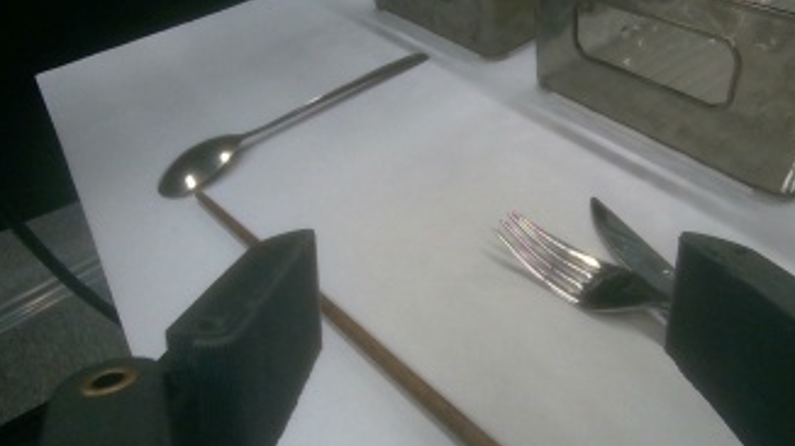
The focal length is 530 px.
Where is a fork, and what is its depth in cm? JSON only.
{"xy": [603, 286], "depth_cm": 19.9}
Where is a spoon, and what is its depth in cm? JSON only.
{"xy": [201, 164], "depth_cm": 29.2}
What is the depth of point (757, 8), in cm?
18.4
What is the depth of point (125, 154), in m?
0.318
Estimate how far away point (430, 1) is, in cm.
35.5
